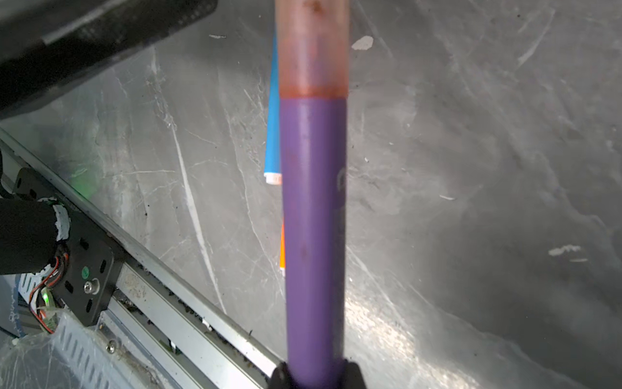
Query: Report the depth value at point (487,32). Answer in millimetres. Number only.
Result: 170
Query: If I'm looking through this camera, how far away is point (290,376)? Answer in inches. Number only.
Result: 3.3
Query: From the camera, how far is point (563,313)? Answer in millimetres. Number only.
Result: 145
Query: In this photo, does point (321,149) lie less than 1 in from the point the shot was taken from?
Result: no
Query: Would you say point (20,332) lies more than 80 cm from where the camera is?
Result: no
